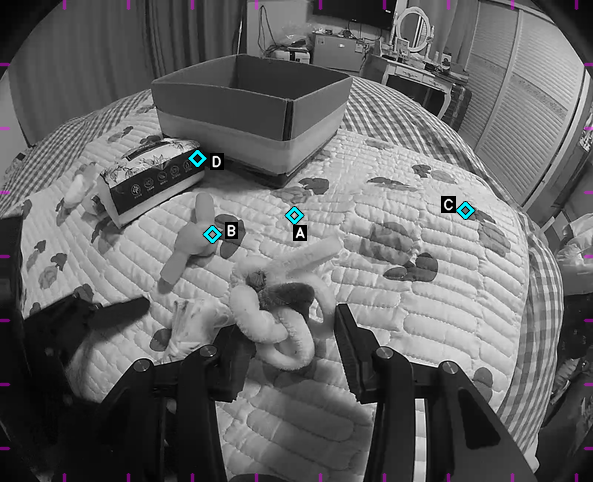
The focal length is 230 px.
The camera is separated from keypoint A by 204 millimeters.
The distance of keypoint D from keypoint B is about 111 millimeters.
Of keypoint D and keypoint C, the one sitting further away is keypoint D.
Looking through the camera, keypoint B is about 173 millimeters away.
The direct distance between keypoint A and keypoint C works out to 172 millimeters.
